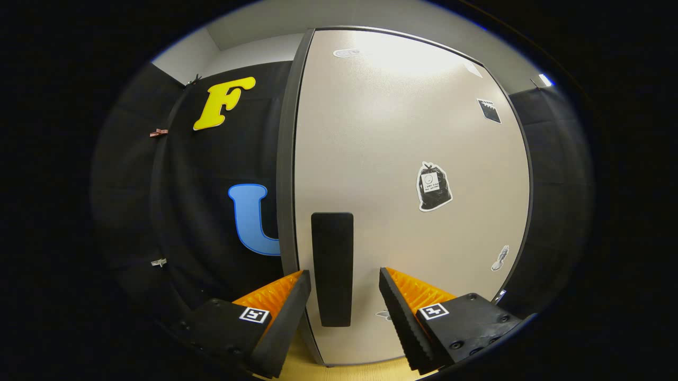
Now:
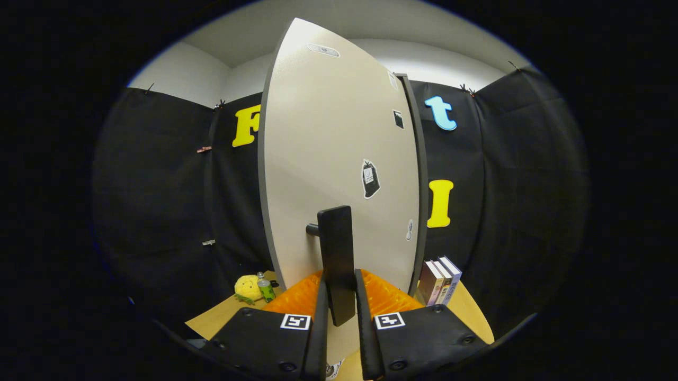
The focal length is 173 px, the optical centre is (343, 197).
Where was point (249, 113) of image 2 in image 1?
[226, 88]
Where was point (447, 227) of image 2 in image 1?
hidden
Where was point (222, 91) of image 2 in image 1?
[202, 67]
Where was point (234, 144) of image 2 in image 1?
[196, 126]
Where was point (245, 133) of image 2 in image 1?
[214, 112]
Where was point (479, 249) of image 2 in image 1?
hidden
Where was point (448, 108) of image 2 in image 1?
hidden
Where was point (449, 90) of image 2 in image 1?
hidden
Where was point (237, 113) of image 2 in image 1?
[211, 88]
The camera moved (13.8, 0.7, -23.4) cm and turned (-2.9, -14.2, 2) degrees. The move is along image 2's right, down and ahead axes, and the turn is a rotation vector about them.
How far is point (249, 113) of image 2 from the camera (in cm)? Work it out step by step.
Same point in image 1: (226, 88)
Lens distortion: too large to triangulate
Estimated depth ≈ 78.5 cm
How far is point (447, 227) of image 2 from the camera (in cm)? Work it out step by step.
Same point in image 1: hidden, so can't triangulate
Estimated depth ≈ 85.7 cm
